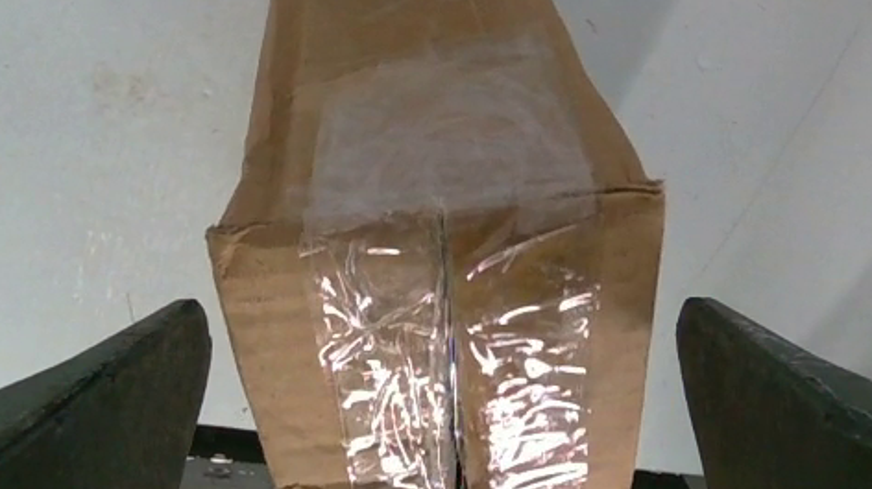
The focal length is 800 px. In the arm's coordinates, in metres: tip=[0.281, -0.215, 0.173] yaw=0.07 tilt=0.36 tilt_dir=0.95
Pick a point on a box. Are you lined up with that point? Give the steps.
Box: at (435, 238)
Spot straight below the gripper: (441, 315)
Gap right in the picture: about -0.001 m
Gap up in the picture: about 0.018 m
Picture right, in the arm's axes = (cos(yaw), sin(yaw)) = (cos(0.07), sin(0.07)) = (0.998, 0.070)
Picture up, in the arm's axes = (-sin(yaw), cos(yaw)) = (-0.070, 0.998)
Move = gap right * picture right + gap up * picture up = -0.001 * (0.998, 0.070) + 0.018 * (-0.070, 0.998) = (-0.002, 0.018) m
Target = tip + move = (0.281, -0.215) + (-0.002, 0.018) = (0.279, -0.197) m
Length of the move = sqrt((-0.002)^2 + 0.018^2) = 0.018 m
Lined up (within 0.02 m)? 0.018 < 0.02, so yes
